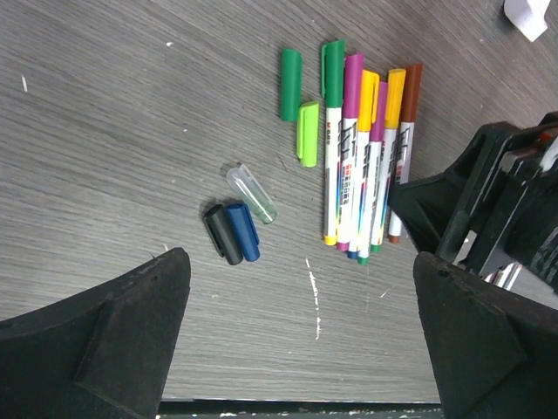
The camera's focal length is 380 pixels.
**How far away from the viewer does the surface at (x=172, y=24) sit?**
roughly 7.9 in

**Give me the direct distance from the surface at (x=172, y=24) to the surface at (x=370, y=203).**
roughly 6.9 in

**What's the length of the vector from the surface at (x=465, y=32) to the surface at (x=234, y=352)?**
roughly 11.9 in

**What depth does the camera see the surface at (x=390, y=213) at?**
roughly 12.0 in

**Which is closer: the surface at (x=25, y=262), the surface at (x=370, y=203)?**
the surface at (x=25, y=262)

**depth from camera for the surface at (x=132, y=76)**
roughly 7.9 in

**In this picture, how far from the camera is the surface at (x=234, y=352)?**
roughly 11.2 in

